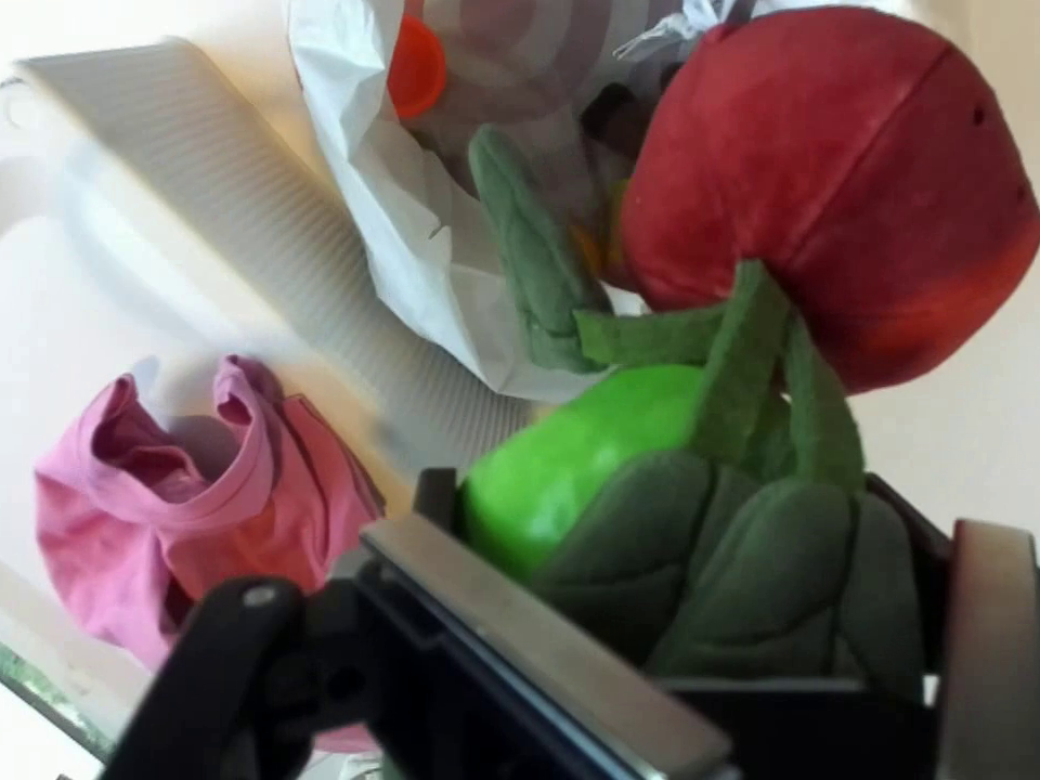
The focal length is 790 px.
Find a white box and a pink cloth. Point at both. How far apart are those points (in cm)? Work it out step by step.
White box: pixel (0, 324), depth: about 37.9 cm
Pink cloth: pixel (260, 530), depth: about 36.5 cm
Offset across the image: about 16.0 cm
Depth offset = 37.9 - 36.5 = 1.4 cm
Distance = sqrt(offset across the image^2 + depth offset^2) = sqrt(16.0^2 + 1.4^2) = 16.1 cm
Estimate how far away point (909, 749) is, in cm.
8.5
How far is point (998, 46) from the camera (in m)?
0.460
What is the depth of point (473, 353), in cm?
38.6
